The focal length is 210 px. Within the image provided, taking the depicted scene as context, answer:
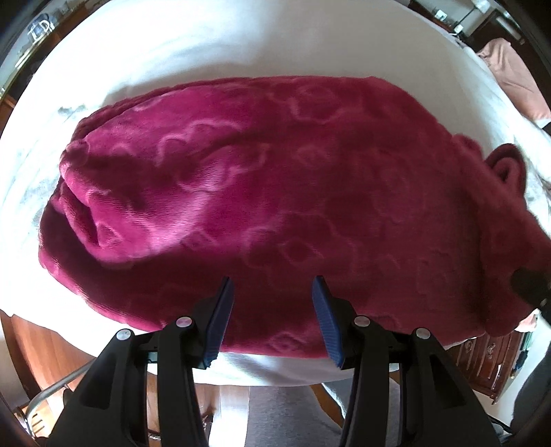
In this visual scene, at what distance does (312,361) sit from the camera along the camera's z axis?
17.5 cm

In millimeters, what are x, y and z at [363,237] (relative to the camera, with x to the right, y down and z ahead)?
(83, 10, 184)

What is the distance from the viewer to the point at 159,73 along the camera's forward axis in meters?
0.207

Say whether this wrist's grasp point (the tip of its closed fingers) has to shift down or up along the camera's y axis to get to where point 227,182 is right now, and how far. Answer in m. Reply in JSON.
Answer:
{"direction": "up", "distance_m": 0.073}

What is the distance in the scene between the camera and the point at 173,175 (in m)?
0.174

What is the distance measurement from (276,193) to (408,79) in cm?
31.4

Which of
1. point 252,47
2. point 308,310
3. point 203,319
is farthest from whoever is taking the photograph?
point 252,47

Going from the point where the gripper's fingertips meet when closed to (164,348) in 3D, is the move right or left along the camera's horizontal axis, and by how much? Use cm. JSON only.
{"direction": "left", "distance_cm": 3.9}

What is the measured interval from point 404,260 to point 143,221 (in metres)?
0.251

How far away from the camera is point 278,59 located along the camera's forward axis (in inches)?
8.67

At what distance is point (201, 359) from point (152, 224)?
0.454ft

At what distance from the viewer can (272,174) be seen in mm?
182

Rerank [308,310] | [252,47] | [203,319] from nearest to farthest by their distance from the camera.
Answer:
[203,319]
[308,310]
[252,47]

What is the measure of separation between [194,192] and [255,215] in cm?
5.7

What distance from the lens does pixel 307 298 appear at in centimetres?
16.7

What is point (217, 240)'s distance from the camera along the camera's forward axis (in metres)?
0.176

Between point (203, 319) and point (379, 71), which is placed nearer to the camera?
point (203, 319)

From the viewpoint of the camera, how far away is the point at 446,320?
0.177 meters

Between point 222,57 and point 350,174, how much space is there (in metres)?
0.229

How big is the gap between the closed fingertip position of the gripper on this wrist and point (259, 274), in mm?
45

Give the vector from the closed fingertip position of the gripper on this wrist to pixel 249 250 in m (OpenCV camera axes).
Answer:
(-0.020, -0.015, 0.048)

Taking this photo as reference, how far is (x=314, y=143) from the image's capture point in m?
0.188

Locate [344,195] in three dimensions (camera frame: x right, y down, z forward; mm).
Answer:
(65, -30, 188)

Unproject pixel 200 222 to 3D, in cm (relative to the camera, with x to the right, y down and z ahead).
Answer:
(-6.2, -0.4, 17.4)

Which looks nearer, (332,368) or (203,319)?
(203,319)

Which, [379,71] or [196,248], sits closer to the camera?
[196,248]

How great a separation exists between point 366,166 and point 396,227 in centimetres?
6.9
